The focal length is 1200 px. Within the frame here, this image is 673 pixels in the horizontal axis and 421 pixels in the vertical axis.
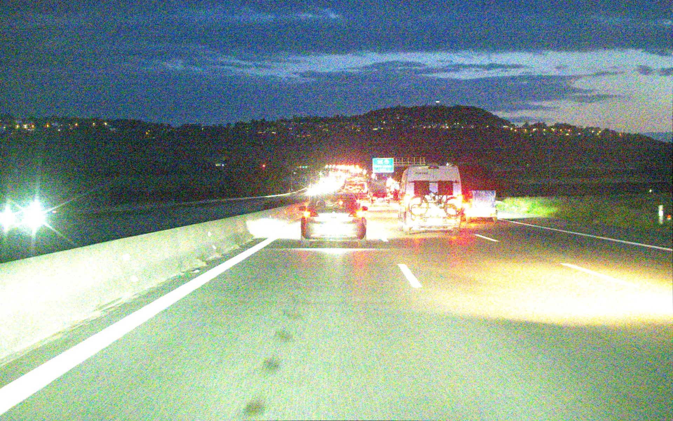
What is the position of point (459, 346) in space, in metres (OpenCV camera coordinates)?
(1.22, 1.36, 11.77)

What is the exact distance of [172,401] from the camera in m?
8.62

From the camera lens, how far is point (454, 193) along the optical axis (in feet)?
135

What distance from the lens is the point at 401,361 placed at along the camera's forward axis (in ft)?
35.3

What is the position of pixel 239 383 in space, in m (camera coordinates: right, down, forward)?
(-0.75, 1.39, 9.50)

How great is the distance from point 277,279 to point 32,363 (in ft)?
32.0

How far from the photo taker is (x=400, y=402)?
8.69 meters

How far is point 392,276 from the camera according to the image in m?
21.2

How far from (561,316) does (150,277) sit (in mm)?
6525

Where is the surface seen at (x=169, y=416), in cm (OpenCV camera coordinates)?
(-110, 139, 802)

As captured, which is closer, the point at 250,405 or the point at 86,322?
the point at 250,405

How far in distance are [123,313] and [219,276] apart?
20.1 ft

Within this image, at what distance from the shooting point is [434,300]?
16.6 metres

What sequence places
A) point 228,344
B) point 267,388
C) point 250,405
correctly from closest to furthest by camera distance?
point 250,405 < point 267,388 < point 228,344

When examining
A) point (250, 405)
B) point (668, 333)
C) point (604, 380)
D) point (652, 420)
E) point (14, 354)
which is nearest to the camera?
point (652, 420)

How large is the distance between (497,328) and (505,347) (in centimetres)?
161

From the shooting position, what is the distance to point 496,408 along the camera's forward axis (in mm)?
8460

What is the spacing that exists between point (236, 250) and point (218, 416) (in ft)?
71.8

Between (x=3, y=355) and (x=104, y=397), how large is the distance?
1.97 metres

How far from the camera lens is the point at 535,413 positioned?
27.0 feet

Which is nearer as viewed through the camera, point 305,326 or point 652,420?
point 652,420

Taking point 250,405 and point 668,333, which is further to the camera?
point 668,333

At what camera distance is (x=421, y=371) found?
1013cm
